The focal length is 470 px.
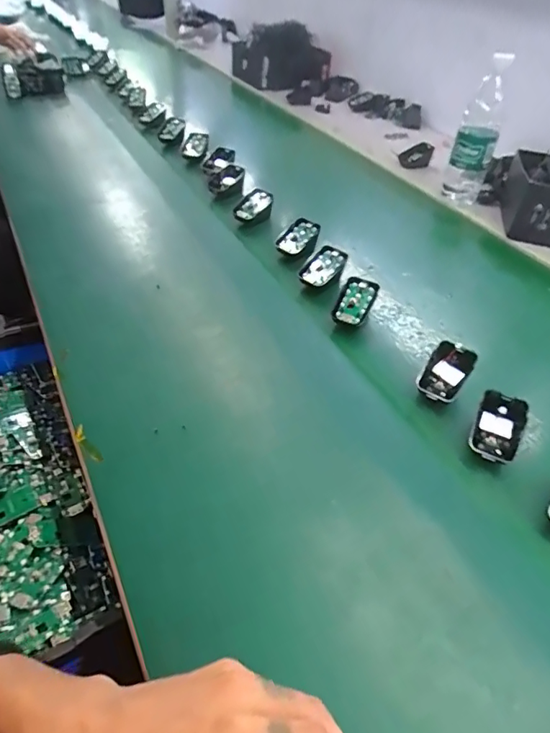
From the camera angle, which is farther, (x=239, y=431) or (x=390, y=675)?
(x=239, y=431)

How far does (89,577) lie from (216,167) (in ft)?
2.409

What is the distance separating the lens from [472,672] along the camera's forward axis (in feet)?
1.030

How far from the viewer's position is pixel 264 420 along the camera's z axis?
18.68 inches

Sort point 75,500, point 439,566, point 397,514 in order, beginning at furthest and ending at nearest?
point 75,500 > point 397,514 > point 439,566

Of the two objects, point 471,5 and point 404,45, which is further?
point 404,45

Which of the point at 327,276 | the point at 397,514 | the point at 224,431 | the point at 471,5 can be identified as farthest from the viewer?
the point at 471,5

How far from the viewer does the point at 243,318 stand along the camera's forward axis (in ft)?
1.993

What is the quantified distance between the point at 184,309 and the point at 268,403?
0.234 metres

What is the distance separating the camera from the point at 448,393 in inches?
19.19

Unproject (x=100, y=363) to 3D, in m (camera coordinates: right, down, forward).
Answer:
(-0.242, -0.003, 0.650)

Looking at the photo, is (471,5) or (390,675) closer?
(390,675)

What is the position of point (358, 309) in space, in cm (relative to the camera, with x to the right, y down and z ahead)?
(10.1, -6.8, 56.9)

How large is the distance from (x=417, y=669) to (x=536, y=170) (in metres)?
0.776

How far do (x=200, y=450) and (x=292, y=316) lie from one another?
0.816 feet

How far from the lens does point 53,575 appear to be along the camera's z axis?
45.8 centimetres

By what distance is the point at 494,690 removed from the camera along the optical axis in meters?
0.308

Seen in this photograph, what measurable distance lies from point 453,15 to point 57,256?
1.235 metres

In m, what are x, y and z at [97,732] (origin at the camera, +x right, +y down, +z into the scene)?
(-0.087, 0.180, 0.231)

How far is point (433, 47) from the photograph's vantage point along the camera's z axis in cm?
132.1

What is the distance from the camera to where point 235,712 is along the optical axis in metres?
0.228

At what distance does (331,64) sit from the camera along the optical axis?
141.2cm

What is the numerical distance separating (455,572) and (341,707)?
5.01 inches
